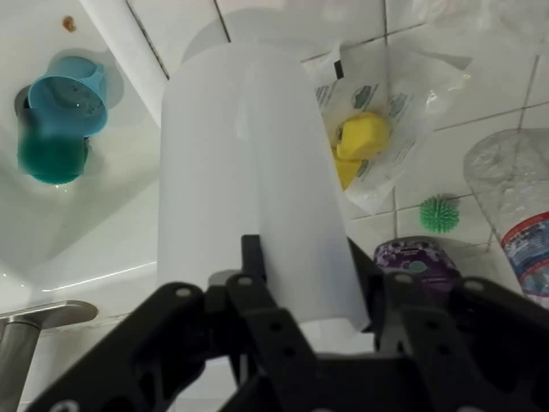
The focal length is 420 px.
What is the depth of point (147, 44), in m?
0.322
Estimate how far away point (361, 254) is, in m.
0.145
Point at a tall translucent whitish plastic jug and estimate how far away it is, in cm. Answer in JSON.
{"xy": [531, 209], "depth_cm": 34.4}
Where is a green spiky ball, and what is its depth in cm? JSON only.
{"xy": [437, 212], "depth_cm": 45.6}
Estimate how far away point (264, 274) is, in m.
0.135
